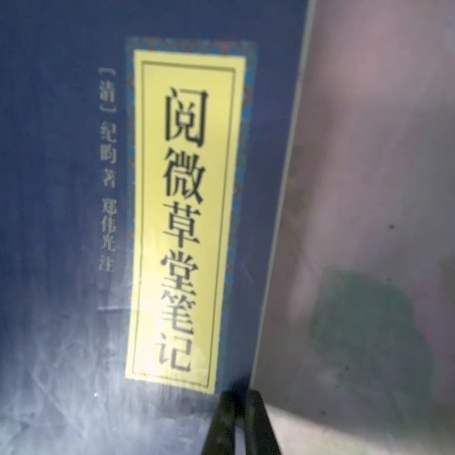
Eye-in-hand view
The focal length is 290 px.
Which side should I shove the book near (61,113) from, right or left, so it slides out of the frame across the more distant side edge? left
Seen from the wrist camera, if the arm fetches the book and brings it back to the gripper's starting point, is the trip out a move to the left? yes
